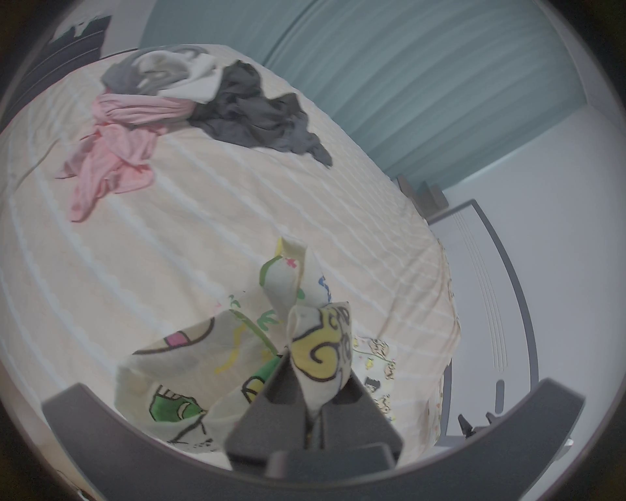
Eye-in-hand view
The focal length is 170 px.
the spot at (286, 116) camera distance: 31.5 centimetres
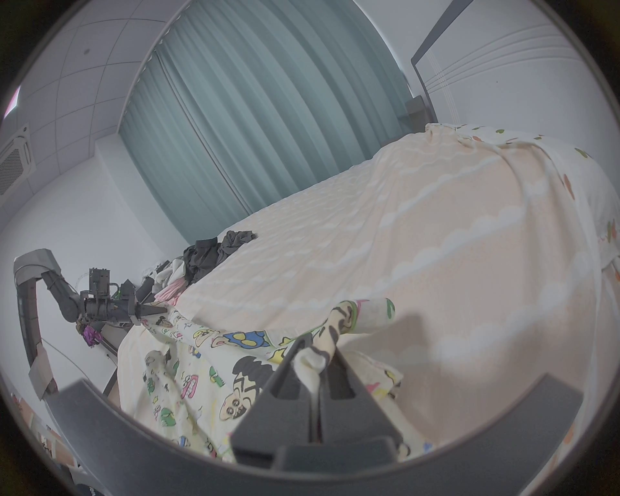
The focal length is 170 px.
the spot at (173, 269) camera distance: 67.1 centimetres
